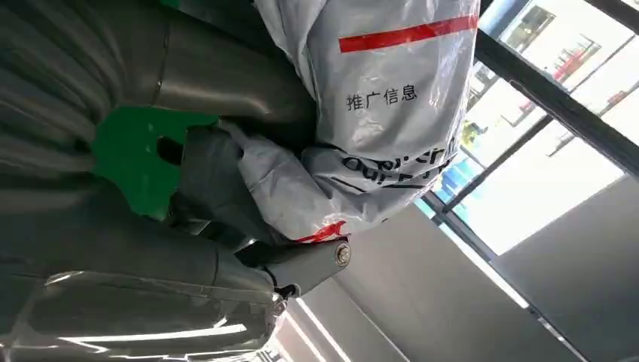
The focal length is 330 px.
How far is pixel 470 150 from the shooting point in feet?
8.844

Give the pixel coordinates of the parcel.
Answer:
(384, 113)
